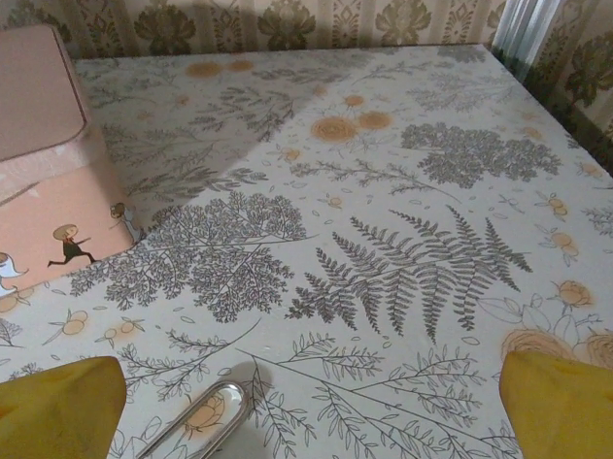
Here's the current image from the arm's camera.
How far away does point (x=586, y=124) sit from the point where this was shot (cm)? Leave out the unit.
39.3
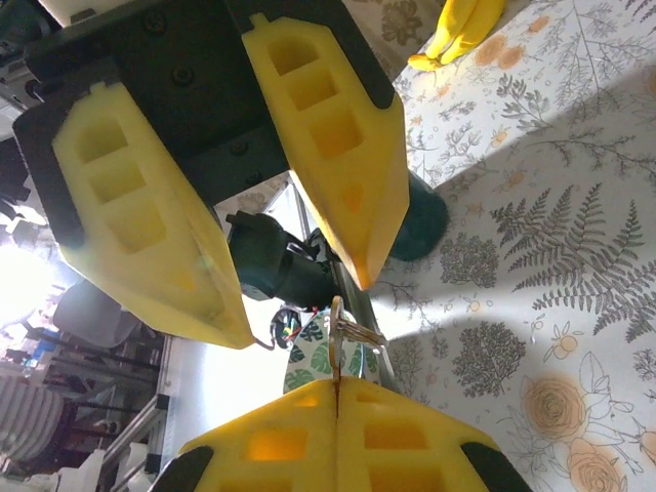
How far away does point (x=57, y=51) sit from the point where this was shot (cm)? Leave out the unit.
9.6
